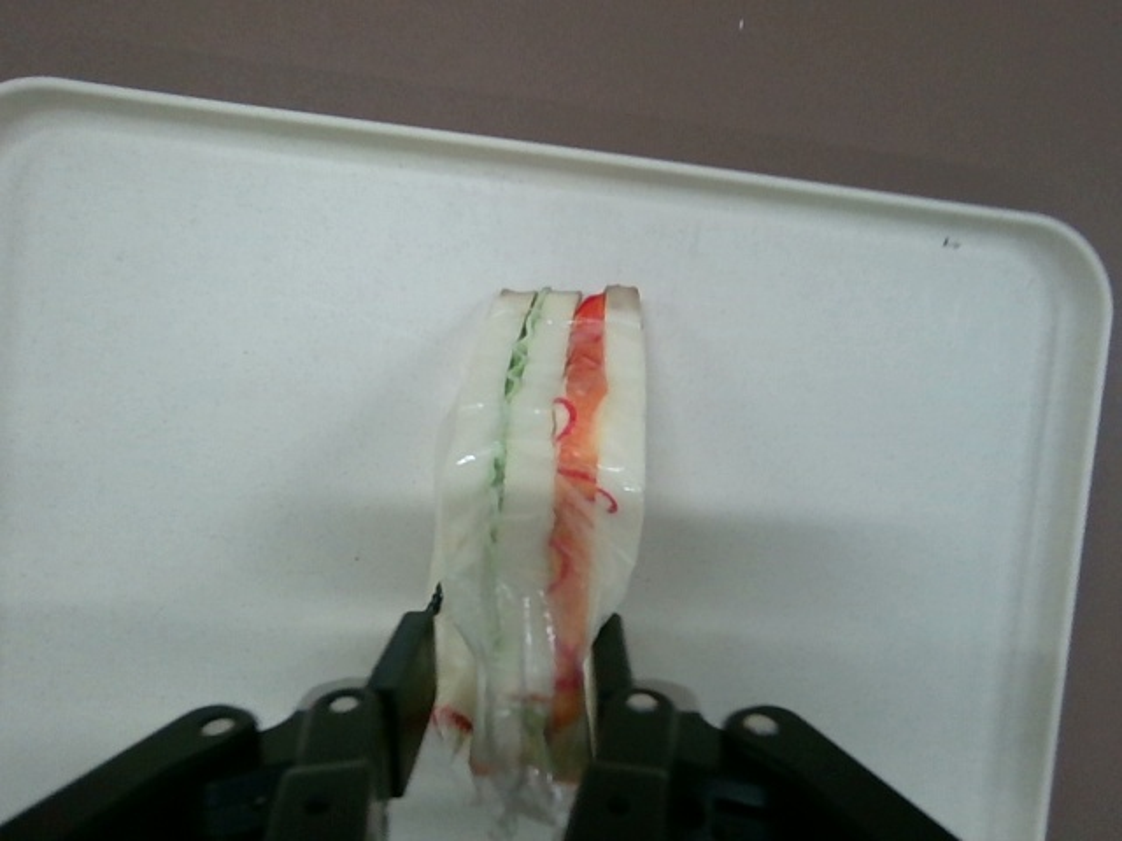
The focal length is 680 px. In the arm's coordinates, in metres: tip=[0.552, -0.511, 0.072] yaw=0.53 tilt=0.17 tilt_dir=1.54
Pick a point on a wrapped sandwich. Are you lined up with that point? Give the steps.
Wrapped sandwich: at (544, 473)
Going straight down, the gripper lands at: (515, 647)
Offset right in the picture ≈ 0.007 m
Offset up in the picture ≈ 0.043 m
Picture right, in the arm's axes = (cos(yaw), sin(yaw)) = (cos(0.53), sin(0.53)) = (0.863, 0.506)
Picture up, in the arm's axes = (-sin(yaw), cos(yaw)) = (-0.506, 0.863)
Move = offset right × picture right + offset up × picture up = 0.007 × (0.863, 0.506) + 0.043 × (-0.506, 0.863) = (-0.016, 0.041) m
New position = tip + move = (0.552, -0.511) + (-0.016, 0.041) = (0.536, -0.470) m
Length of the move = √((-0.016)² + 0.041²) = 0.044 m
Lined up (within 0.02 m)? 0.044 ≥ 0.02, so no
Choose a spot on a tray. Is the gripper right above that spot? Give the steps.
Tray: at (228, 316)
Going straight down, the gripper lands at: (515, 647)
Offset right in the picture ≈ -0.088 m
Offset up in the picture ≈ 0.089 m
Picture right, in the arm's axes = (cos(yaw), sin(yaw)) = (cos(0.53), sin(0.53)) = (0.863, 0.506)
Picture up, in the arm's axes = (-sin(yaw), cos(yaw)) = (-0.506, 0.863)
Move = offset right × picture right + offset up × picture up = -0.088 × (0.863, 0.506) + 0.089 × (-0.506, 0.863) = (-0.121, 0.032) m
New position = tip + move = (0.552, -0.511) + (-0.121, 0.032) = (0.431, -0.479) m
Length of the move = √((-0.121)² + 0.032²) = 0.125 m
Lined up (within 0.02 m)? 0.125 ≥ 0.02, so no
